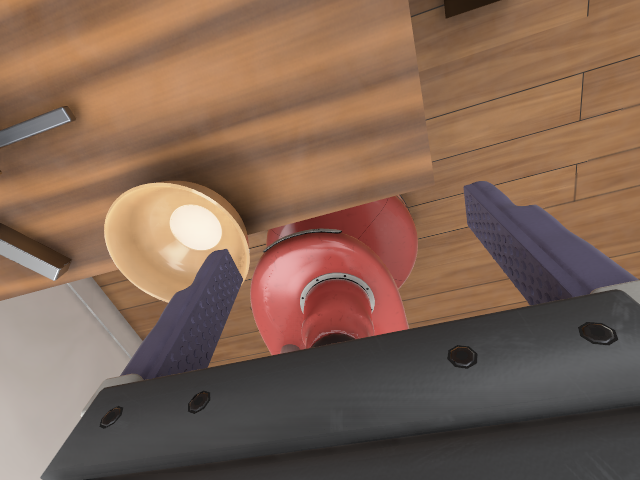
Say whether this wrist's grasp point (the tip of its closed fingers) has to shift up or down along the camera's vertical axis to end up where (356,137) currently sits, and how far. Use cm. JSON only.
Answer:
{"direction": "up", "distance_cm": 8.6}

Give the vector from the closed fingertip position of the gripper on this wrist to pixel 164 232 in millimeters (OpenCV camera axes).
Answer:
(-163, -6, 165)

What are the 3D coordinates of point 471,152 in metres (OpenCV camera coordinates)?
(0.461, -0.266, 0.985)

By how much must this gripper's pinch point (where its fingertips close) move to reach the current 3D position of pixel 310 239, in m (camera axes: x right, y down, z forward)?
(-0.030, 0.000, 0.512)

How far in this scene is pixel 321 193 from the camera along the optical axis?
30.2 centimetres

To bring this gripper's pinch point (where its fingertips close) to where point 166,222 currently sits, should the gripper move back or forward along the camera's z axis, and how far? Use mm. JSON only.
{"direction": "forward", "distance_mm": 161}

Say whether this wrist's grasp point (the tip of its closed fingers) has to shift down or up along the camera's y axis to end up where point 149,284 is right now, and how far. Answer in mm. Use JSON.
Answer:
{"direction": "down", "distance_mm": 44}

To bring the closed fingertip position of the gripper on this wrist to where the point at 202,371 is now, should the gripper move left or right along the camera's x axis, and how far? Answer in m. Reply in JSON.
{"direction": "left", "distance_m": 0.037}

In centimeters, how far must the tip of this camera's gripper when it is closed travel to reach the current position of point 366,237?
80.6

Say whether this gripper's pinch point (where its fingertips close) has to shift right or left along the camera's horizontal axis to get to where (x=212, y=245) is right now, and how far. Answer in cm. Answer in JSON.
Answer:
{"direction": "left", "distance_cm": 11.9}

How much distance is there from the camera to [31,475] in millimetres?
937

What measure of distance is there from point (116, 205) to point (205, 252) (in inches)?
3.67

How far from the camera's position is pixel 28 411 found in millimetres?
968

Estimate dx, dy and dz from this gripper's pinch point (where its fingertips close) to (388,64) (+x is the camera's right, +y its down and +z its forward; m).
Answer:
(0.042, -0.133, 0.096)

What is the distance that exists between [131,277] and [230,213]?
0.119 m

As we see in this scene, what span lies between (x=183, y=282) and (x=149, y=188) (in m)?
0.109

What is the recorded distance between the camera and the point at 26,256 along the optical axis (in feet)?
1.068

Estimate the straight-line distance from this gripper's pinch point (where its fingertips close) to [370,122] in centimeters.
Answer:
15.5

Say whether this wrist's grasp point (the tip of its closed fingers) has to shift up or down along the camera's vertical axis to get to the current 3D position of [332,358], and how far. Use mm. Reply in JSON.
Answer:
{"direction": "down", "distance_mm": 25}

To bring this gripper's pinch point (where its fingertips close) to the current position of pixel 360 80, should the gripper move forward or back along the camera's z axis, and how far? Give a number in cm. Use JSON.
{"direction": "forward", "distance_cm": 10.2}
